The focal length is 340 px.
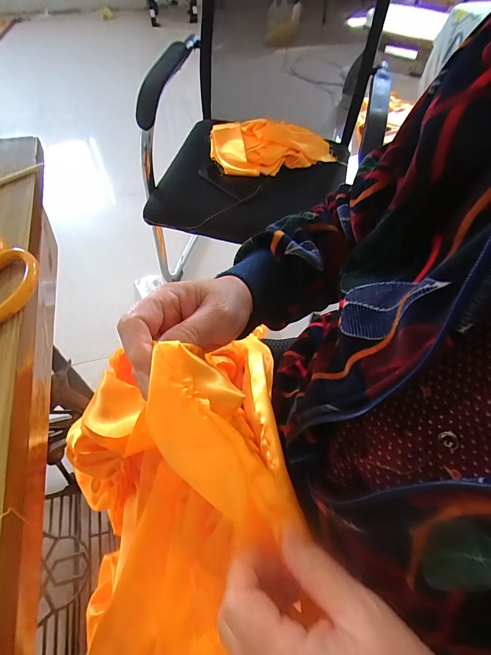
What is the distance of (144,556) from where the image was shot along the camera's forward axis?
1.134 ft

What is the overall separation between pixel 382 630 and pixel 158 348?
177 millimetres

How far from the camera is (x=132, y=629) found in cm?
31.9

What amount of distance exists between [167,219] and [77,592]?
83.5 centimetres

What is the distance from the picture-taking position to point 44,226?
1.195 feet

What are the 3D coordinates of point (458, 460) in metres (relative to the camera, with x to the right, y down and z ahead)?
(0.127, 0.079, 0.202)

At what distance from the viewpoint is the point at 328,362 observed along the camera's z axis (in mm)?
292

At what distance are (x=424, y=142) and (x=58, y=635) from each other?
3.208 ft

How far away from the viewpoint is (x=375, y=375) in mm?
213

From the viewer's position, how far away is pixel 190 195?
2.724 feet

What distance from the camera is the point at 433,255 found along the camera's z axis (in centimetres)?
23.8

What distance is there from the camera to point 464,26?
5.777 feet

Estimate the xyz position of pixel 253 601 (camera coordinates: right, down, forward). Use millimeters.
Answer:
(4, 136, 169)

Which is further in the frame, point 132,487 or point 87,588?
point 87,588

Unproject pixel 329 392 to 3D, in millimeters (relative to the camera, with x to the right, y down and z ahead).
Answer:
(63, 49, 256)

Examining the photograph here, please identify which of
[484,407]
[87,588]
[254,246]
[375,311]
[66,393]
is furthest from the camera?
[87,588]

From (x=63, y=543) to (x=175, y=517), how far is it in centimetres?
58.3

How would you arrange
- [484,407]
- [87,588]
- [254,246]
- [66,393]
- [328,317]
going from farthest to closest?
[87,588] > [66,393] > [328,317] > [254,246] > [484,407]

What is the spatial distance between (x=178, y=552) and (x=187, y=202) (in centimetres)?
72.9

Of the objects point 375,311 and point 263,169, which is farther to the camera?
point 263,169

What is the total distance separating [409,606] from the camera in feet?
0.683

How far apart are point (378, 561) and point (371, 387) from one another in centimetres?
11.8

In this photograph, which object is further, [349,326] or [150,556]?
[150,556]
